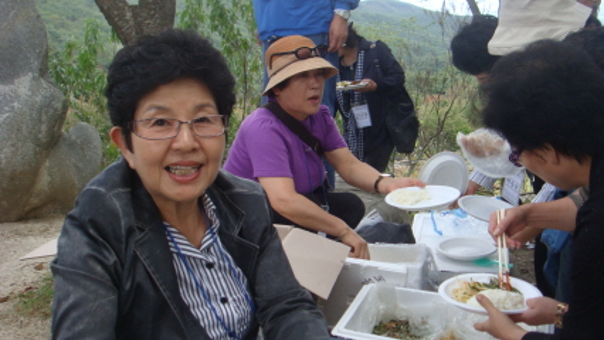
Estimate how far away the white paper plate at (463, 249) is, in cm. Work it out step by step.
Edges: (437, 249), (496, 249)
Actual span: about 36.5 cm
Span in the image = 496 - 437 = 59 px
Focal length: about 520 px
Distance = focal length * actual span / span in the image = 520 * 36.5 / 59 = 321.7 cm
